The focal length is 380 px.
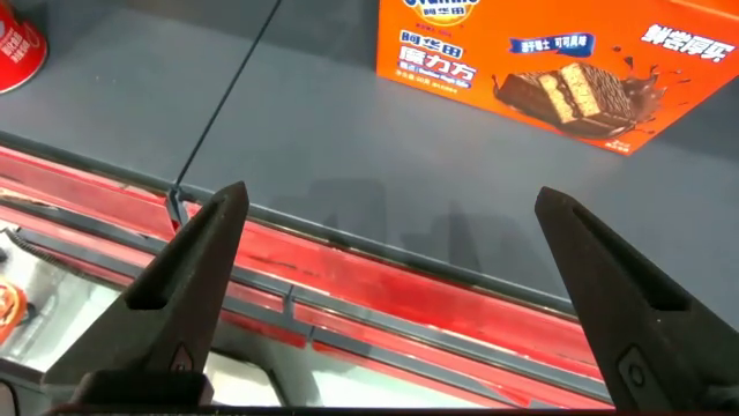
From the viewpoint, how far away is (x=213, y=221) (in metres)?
0.099

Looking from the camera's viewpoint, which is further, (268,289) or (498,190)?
(268,289)

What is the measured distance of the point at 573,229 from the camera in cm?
10.3

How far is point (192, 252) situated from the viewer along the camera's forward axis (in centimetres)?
9.0

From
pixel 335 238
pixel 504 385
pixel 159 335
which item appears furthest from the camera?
pixel 504 385

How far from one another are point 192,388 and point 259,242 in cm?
16.8

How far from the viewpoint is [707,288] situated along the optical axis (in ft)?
0.681

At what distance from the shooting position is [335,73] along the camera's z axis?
0.859ft

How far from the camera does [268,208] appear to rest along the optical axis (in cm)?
22.1

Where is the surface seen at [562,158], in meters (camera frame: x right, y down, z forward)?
(0.122, -0.030, 0.238)

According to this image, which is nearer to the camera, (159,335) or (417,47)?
(159,335)

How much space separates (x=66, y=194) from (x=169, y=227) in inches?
2.97

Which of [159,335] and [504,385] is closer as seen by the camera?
[159,335]

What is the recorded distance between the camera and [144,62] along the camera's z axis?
26.5 centimetres

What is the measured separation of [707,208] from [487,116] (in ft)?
0.463

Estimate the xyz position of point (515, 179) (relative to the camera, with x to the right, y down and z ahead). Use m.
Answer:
(0.090, -0.017, 0.231)

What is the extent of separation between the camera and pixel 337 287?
0.758 ft

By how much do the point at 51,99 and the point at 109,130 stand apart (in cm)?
5.1

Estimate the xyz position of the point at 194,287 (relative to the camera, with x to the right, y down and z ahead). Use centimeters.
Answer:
(-3.9, 1.8, 8.4)

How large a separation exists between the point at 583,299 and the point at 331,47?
0.775 feet

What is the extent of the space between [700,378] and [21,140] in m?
0.335

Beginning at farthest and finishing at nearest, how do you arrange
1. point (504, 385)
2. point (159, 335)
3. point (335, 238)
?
point (504, 385) > point (335, 238) > point (159, 335)

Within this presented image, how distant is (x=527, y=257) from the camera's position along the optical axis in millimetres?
212
